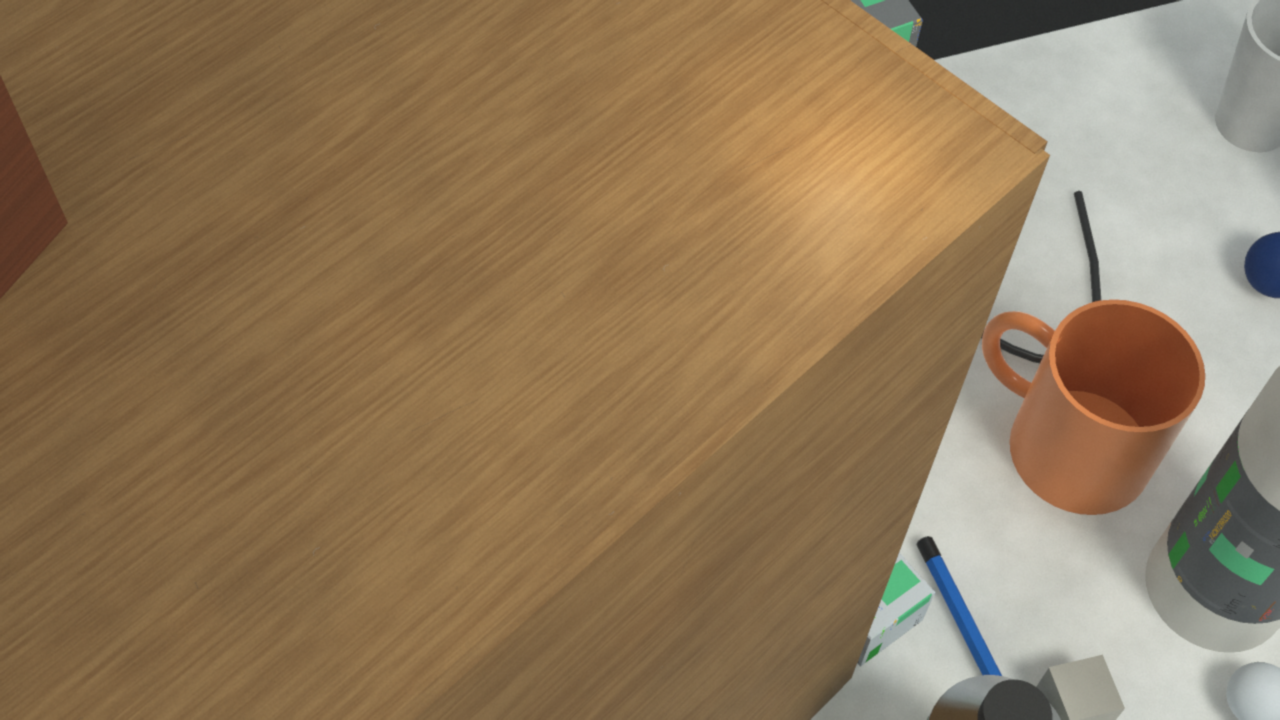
Input: What's the camera depth reading for the mug @ (1111, 381)? I need it in m. Digits only.
Output: 0.932
Input: Measure the width of the mug @ (1111, 381) from the image. I need it in m. Digits only.
Output: 0.099
Input: Not the pixel distance, the real one: how far is the ball @ (1255, 692) from the mug @ (1111, 381)? I need it in m. Digits only.
Output: 0.192
